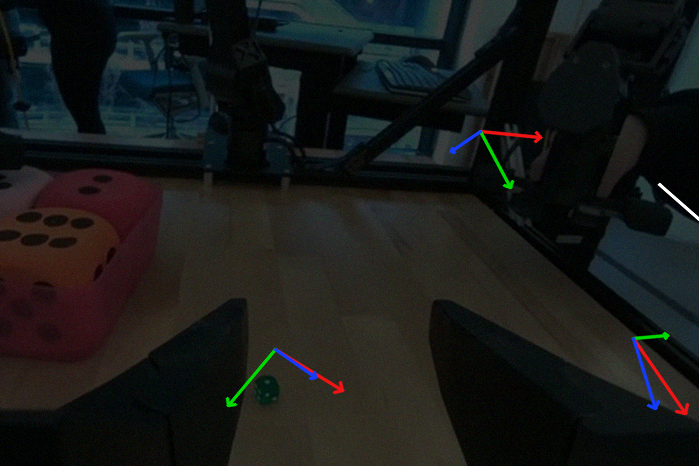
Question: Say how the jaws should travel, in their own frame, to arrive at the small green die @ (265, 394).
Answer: 2.9 cm left, 15.5 cm down, 16.9 cm forward

